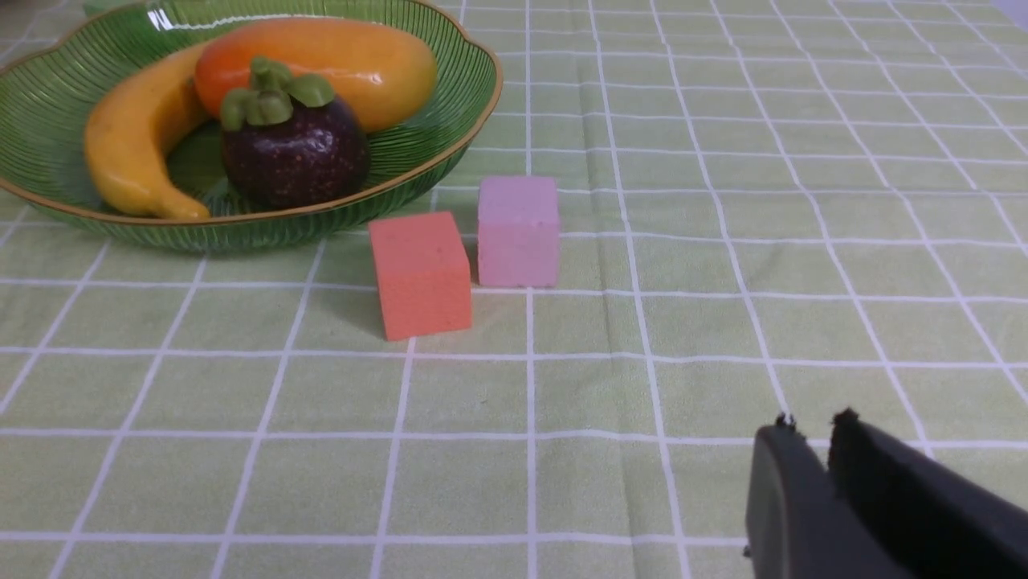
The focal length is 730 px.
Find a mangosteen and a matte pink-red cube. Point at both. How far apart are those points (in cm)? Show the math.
Mangosteen: pixel (294, 139), depth: about 31.1 cm
Matte pink-red cube: pixel (519, 215), depth: about 29.8 cm
Difference across the image: about 10.2 cm
Depth difference = 31.1 - 29.8 = 1.3 cm
Total distance = sqrt(difference across the image^2 + depth difference^2) = sqrt(10.2^2 + 1.3^2) = 10.3 cm
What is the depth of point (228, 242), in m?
0.305
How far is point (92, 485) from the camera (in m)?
0.243
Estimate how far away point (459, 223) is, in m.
0.353
